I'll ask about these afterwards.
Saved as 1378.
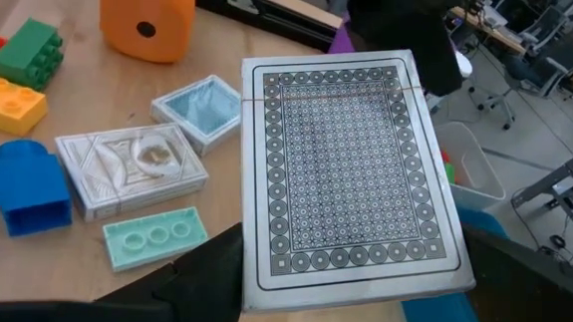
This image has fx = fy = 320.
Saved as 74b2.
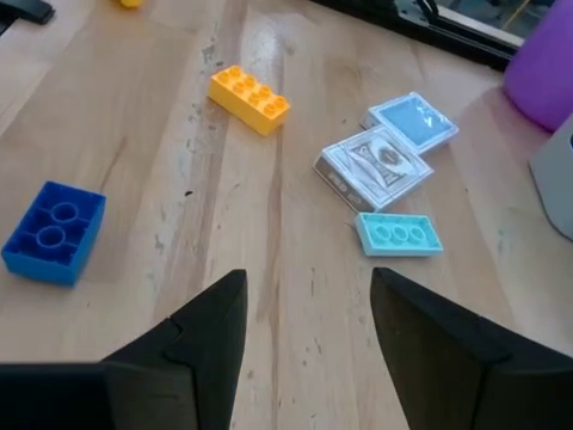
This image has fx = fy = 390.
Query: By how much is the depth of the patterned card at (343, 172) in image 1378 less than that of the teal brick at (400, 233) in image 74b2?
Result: 18.7 cm.
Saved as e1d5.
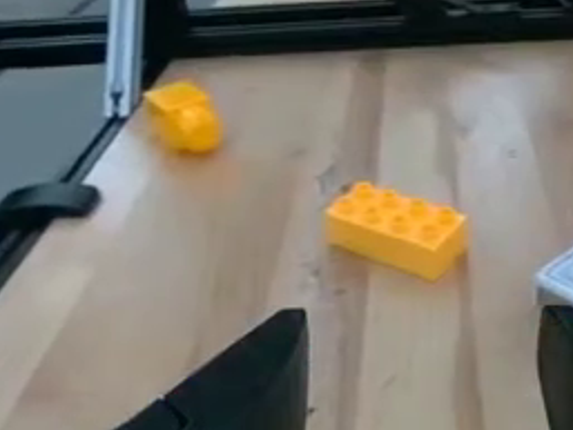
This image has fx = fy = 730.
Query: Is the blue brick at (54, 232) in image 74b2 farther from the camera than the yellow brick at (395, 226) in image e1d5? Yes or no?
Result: No.
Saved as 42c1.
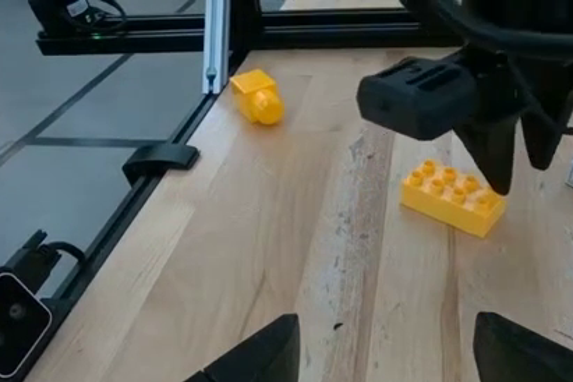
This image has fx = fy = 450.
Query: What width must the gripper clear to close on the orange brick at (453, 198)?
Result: 3.6 cm.
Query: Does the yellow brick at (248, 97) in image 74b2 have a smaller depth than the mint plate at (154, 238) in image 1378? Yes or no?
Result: No.
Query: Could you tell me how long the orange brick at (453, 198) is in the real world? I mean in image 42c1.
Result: 6.6 cm.
